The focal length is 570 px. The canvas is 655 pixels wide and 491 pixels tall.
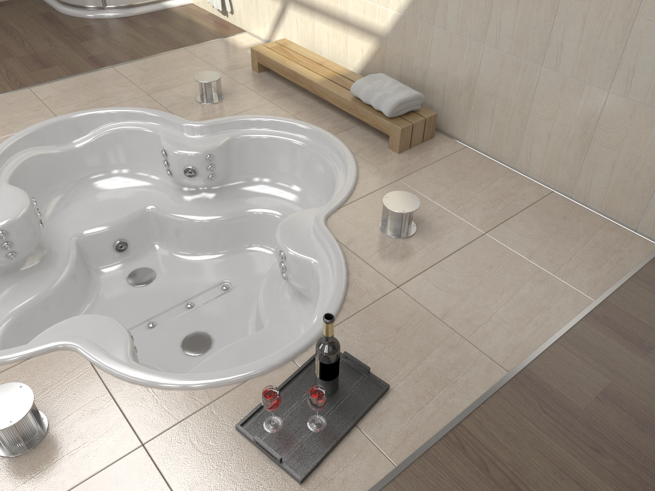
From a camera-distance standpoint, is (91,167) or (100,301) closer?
(100,301)

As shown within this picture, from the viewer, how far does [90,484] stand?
4.85 feet

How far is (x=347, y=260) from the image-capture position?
217 centimetres

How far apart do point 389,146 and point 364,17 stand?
31.2 inches

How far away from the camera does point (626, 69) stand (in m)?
2.12

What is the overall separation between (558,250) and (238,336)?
1475mm

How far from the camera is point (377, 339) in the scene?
188 centimetres

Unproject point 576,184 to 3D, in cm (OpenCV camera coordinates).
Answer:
(109, -27, 248)

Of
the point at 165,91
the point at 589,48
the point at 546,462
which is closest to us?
the point at 546,462

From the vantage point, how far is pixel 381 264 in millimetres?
2161

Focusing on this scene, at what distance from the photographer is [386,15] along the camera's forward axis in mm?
2939

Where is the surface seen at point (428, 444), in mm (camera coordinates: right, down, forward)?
(281, 556, 1583)

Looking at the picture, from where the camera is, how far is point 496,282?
2094 millimetres

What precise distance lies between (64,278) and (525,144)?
7.31 feet

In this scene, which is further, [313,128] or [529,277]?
[313,128]

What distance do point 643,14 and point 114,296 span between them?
8.54 feet

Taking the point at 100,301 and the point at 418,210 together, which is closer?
the point at 418,210

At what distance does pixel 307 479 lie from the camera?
1503 millimetres

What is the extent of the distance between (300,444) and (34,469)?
2.32 feet

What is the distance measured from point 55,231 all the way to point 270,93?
4.55ft

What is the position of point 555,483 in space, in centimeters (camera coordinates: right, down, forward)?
(61, 63, 151)

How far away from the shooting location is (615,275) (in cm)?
214

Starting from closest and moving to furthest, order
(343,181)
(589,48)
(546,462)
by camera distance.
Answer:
(546,462) < (589,48) < (343,181)
